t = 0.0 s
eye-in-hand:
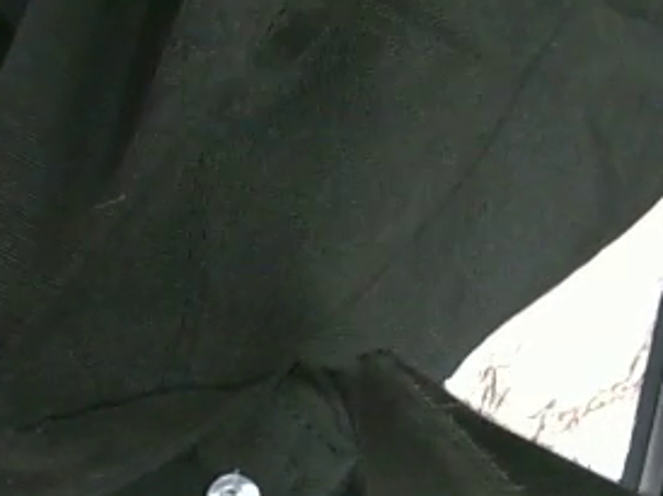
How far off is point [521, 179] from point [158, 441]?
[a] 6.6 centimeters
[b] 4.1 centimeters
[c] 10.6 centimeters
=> c
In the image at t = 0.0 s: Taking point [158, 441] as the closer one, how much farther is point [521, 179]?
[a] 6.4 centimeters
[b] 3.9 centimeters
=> a
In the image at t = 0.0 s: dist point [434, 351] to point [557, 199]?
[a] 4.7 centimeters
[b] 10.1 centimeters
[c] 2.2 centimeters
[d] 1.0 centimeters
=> a
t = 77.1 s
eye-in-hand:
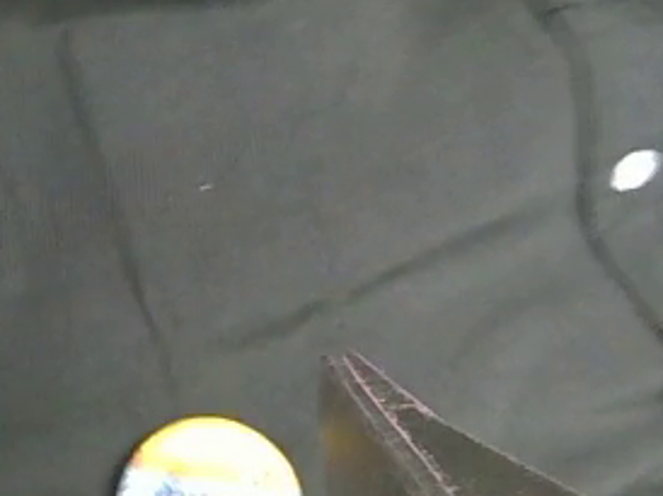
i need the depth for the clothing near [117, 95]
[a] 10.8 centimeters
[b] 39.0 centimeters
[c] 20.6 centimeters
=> c
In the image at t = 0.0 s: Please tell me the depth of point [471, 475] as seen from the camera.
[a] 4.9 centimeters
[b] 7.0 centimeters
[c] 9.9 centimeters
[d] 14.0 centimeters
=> c
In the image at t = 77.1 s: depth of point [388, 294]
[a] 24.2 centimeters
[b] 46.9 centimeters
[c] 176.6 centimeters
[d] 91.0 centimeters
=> a
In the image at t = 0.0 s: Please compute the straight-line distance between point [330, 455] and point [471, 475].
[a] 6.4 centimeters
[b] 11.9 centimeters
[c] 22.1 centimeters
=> b
